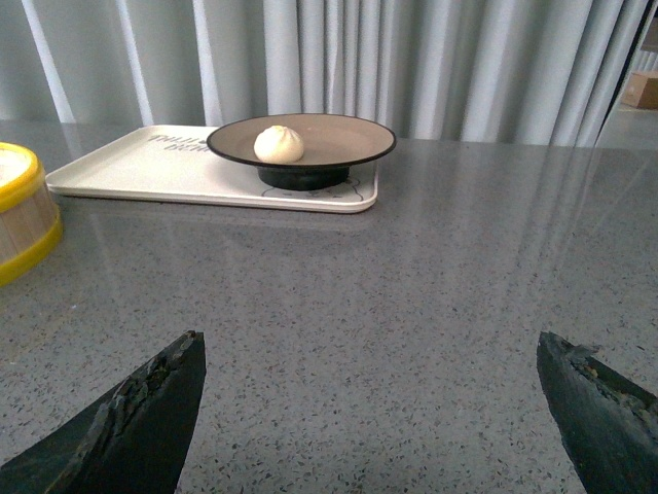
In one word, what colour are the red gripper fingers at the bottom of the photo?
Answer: Black
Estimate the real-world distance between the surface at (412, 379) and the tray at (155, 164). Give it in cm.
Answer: About 47.3cm, straight-line.
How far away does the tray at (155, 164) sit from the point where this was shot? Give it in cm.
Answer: Close to 55.8cm.
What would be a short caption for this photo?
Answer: Robot gripper facing a tabletop with dishes
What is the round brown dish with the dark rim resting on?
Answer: A cream-coloured tray
